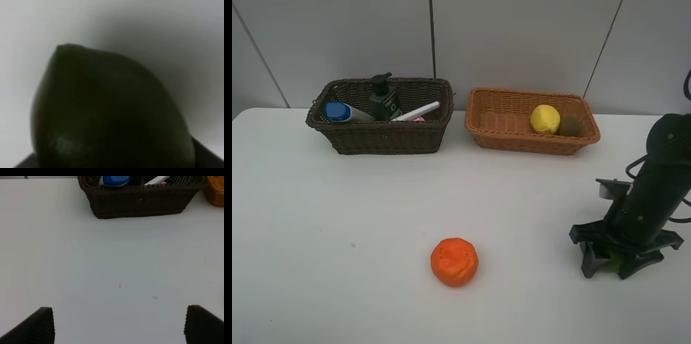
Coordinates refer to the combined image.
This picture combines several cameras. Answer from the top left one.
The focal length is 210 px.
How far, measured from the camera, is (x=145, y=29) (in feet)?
0.340

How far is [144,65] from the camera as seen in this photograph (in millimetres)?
115

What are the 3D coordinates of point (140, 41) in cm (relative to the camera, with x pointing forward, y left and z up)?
(10.7, -1.4, 2.1)

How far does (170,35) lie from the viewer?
104 mm

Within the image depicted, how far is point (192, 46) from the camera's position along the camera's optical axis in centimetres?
10.6

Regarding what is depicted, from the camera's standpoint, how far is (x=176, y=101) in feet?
0.412

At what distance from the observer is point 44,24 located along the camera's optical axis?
0.349 feet

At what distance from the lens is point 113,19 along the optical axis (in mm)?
102

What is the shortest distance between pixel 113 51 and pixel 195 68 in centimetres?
4.4

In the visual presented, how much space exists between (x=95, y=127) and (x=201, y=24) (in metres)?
0.070

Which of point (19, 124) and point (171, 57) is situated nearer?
point (171, 57)

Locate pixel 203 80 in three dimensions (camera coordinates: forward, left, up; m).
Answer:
(0.116, -0.049, 0.002)

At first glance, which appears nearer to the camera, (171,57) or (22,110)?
(171,57)

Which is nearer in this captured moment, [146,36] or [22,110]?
[146,36]

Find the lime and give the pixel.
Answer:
(112,116)

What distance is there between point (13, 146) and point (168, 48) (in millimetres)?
135

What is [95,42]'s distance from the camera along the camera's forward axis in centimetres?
10.9
